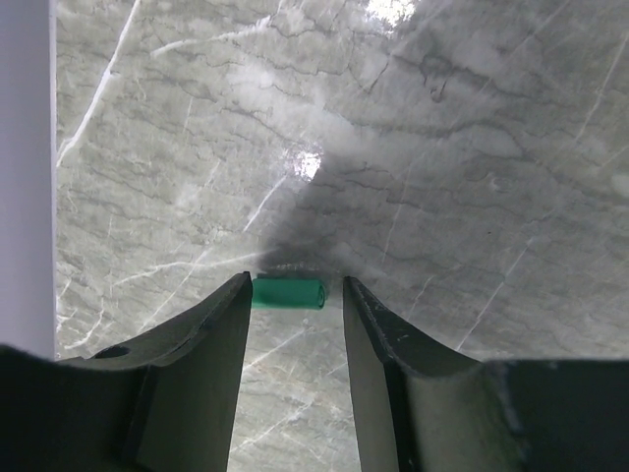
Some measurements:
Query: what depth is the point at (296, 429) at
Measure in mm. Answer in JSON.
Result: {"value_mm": 200}
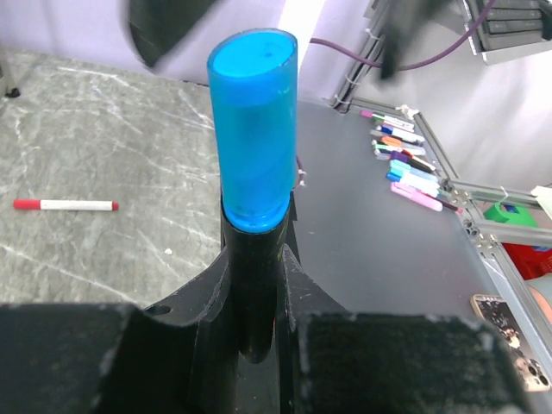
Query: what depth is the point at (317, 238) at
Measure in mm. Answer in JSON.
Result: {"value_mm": 555}
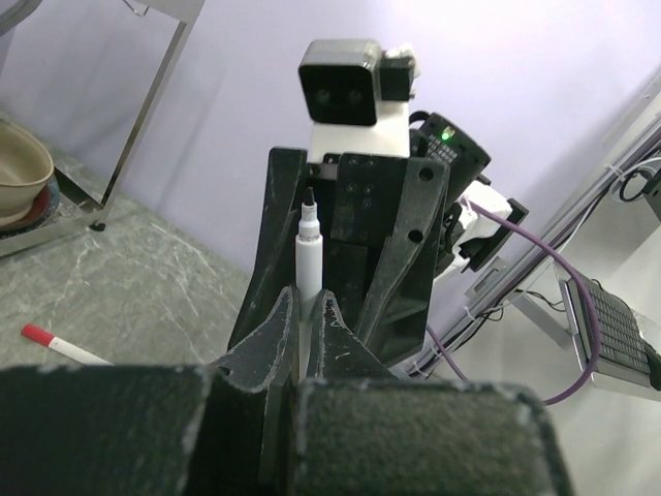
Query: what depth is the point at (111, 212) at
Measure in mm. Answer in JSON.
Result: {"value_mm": 687}
